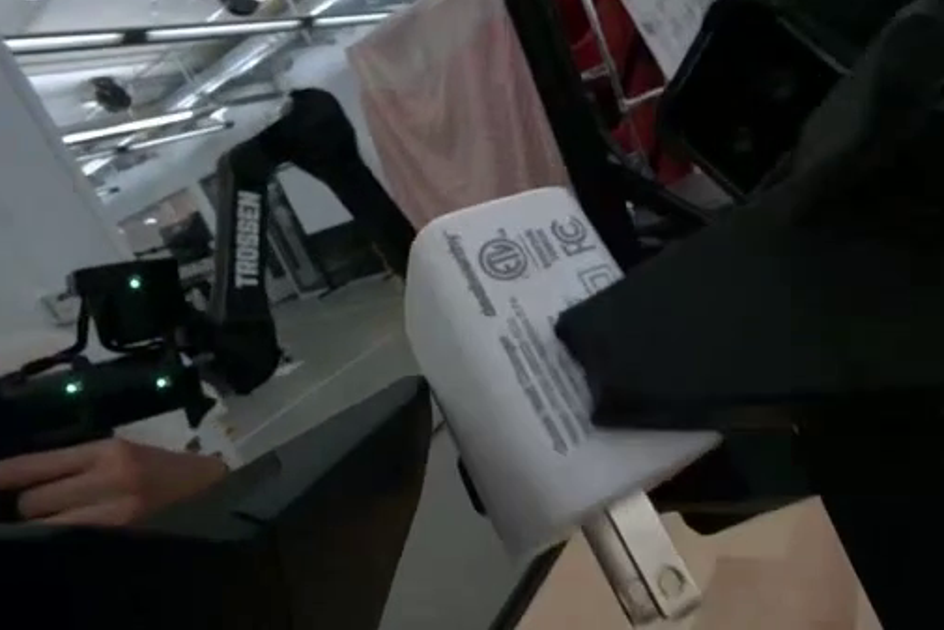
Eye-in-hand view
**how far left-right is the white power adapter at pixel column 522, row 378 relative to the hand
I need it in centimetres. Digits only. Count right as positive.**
-1.6

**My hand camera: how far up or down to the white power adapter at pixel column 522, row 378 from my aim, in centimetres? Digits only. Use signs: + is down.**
-1.0

